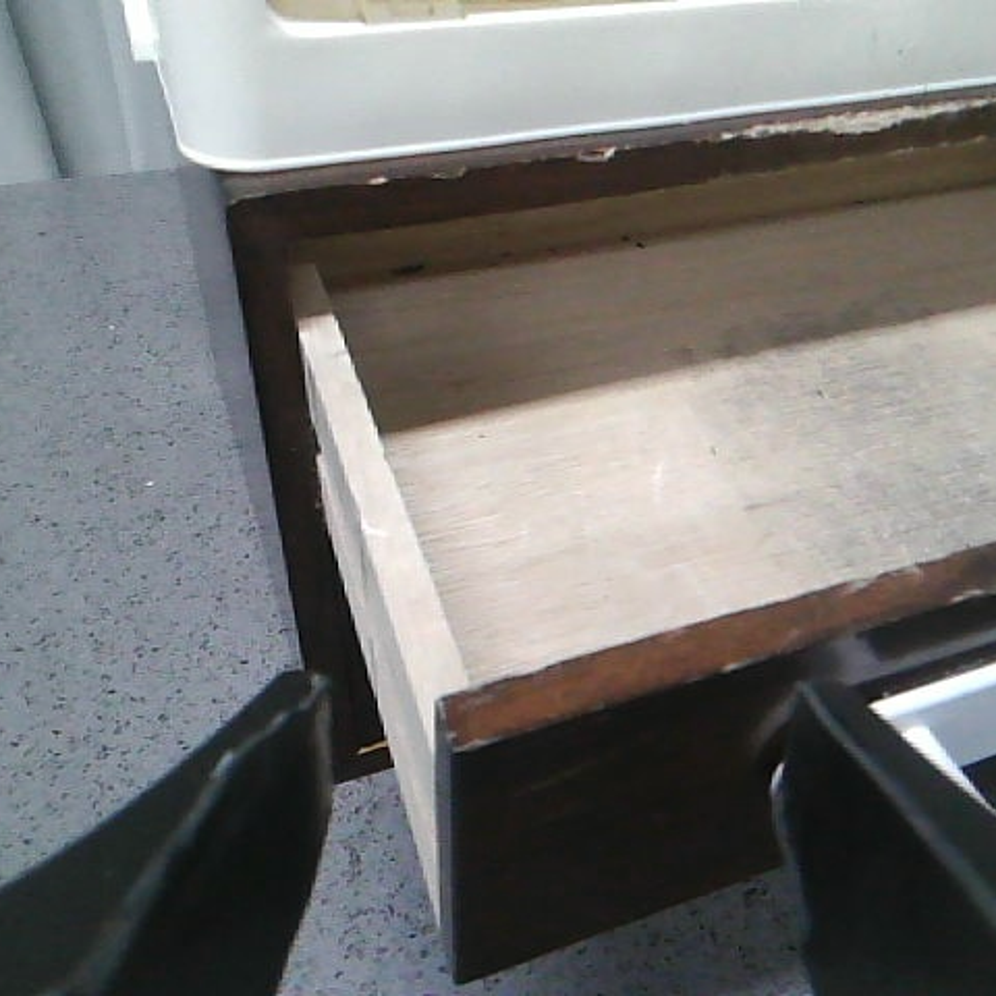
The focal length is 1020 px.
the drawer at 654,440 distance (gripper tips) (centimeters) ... 18.6
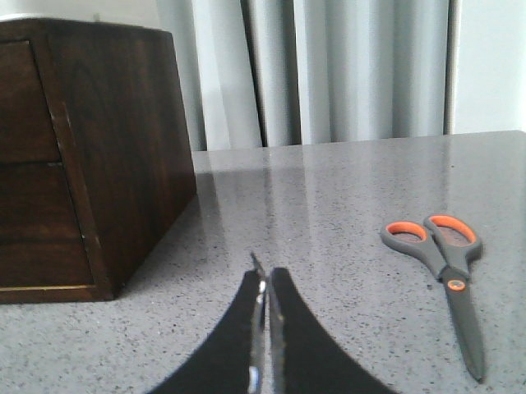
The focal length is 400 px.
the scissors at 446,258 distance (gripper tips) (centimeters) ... 24.3
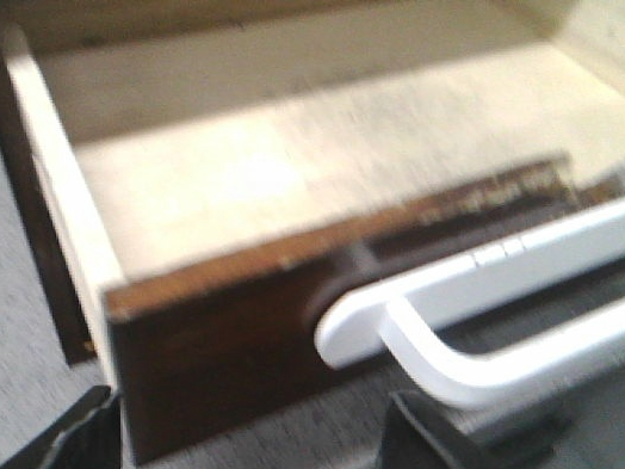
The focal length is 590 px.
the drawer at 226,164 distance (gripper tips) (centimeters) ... 17.6
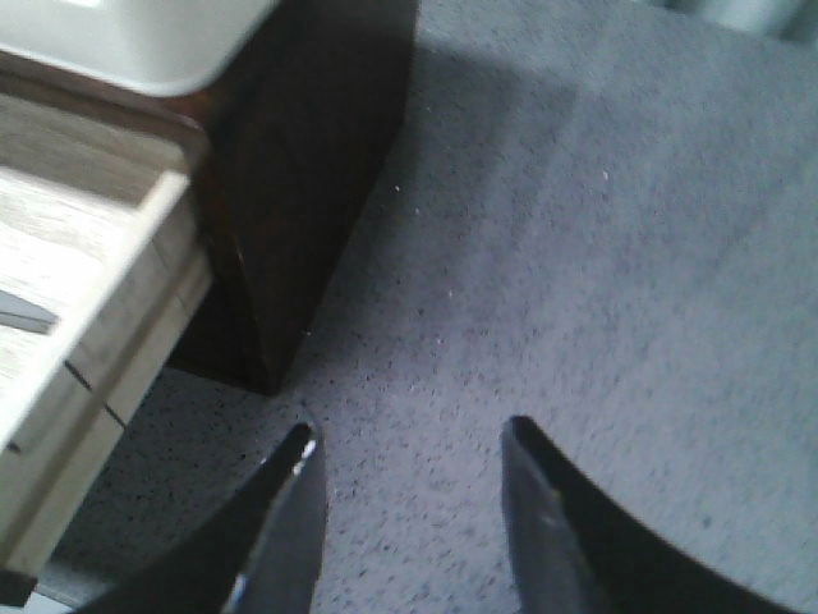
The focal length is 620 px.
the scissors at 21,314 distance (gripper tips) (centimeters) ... 19.5
